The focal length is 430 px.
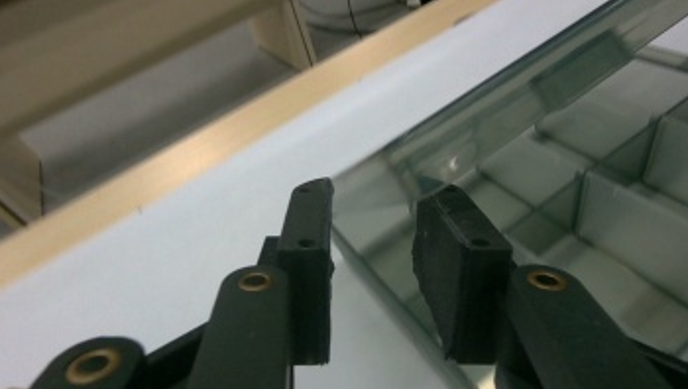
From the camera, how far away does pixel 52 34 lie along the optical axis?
122.4 cm

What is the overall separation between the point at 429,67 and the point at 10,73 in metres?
1.379

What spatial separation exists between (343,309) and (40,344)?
0.181m

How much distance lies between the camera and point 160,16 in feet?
4.479

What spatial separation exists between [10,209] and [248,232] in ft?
4.979

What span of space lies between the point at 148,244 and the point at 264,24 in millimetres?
1806

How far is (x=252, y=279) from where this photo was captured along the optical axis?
0.236 ft

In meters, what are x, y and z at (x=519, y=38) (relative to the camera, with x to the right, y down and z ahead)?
(0.144, -0.128, 0.347)

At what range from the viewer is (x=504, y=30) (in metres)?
0.361

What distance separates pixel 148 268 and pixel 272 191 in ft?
0.299

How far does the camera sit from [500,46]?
347 mm

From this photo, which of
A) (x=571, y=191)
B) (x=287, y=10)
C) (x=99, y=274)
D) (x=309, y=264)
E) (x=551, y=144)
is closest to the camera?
(x=309, y=264)

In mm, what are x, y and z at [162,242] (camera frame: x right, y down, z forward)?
(-120, 32, 280)

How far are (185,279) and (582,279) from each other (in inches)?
8.23

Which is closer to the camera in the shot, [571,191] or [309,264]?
[309,264]

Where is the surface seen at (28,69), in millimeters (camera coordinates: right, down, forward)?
(-937, -371, 1238)

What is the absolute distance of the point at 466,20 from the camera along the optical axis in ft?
1.278

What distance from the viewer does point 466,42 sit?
362mm

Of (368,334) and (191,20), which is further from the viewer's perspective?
(191,20)

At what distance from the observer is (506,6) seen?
0.388 m

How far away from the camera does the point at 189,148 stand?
0.395 m

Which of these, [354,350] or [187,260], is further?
[187,260]

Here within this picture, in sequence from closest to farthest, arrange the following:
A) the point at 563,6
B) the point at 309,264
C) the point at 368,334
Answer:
1. the point at 309,264
2. the point at 368,334
3. the point at 563,6
